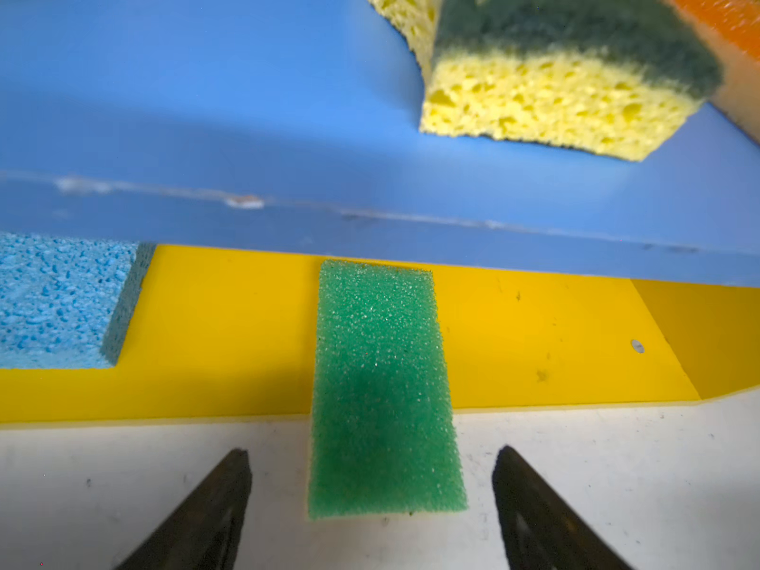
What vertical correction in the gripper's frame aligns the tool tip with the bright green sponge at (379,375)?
1 inch down
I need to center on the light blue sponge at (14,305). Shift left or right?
left
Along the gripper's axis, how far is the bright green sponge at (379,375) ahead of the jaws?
around 2 inches
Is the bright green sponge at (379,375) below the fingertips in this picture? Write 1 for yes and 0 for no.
0
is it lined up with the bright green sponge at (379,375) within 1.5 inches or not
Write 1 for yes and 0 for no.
1
